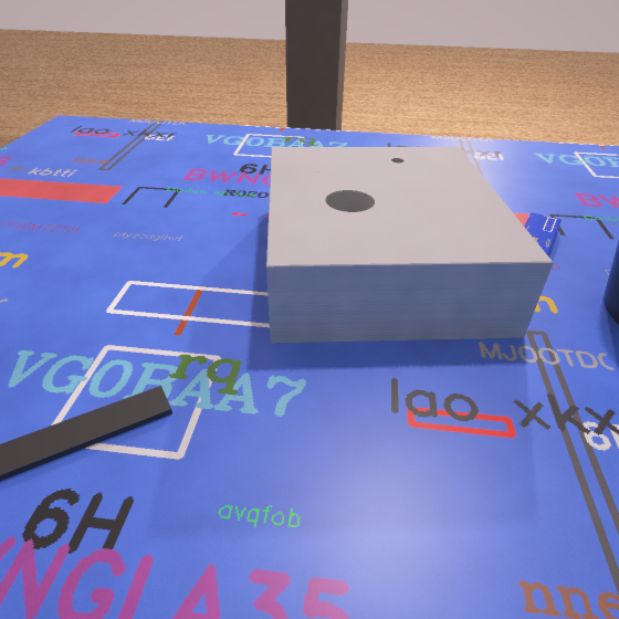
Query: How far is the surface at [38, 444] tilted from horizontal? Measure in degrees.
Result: 0 degrees
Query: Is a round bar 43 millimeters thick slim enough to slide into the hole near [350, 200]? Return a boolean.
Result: false
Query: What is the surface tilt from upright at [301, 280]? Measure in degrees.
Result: 0 degrees
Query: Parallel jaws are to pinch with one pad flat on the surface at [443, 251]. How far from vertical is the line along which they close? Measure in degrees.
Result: 0 degrees
